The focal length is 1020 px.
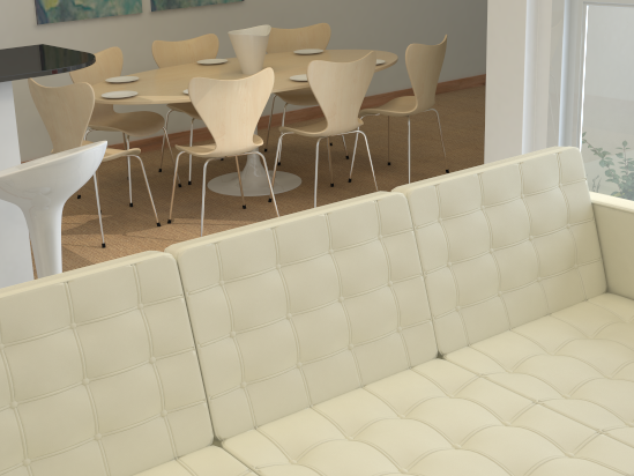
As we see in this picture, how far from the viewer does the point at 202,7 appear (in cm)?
763

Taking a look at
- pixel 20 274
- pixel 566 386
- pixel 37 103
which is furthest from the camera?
pixel 37 103

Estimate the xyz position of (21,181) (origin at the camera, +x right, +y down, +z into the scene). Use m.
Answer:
(-0.94, -0.18, 3.17)

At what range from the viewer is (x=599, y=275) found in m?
3.48

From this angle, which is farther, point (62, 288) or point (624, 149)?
point (624, 149)

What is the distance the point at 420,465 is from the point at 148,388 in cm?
68

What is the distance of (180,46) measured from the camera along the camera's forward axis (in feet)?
22.7

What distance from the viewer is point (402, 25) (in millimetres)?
8954

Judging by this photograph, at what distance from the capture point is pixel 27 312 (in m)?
2.29

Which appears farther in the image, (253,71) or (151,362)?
(253,71)

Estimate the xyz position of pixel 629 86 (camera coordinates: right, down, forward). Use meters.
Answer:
(1.50, -0.73, 5.05)

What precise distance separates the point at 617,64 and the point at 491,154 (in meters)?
0.84

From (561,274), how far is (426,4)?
6.11 meters

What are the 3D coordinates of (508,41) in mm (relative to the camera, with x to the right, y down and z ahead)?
(982, -1016, 5356)

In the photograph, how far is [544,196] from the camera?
3.34 meters

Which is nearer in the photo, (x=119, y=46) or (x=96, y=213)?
(x=96, y=213)

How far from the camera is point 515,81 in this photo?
17.6 feet

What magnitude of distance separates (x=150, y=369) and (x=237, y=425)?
289mm

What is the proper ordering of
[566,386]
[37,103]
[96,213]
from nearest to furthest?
[566,386], [37,103], [96,213]

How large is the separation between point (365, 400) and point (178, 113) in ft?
17.2

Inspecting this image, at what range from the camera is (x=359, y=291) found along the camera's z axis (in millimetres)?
2873

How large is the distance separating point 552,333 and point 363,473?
99 cm

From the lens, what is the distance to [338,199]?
626 cm
